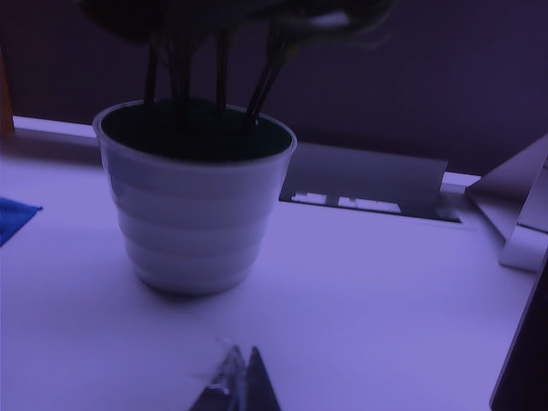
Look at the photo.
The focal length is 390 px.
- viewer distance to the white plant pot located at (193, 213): 286mm
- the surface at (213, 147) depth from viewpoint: 324mm
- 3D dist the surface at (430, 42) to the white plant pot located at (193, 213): 441mm
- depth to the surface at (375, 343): 322mm
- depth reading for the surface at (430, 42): 543mm
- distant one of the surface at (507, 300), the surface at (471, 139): The surface at (471, 139)
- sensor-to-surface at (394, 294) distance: 382mm
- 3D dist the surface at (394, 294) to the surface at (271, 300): 124mm
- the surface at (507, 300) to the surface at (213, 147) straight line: 329mm
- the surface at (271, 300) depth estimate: 350mm
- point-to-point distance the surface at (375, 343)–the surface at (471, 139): 421mm
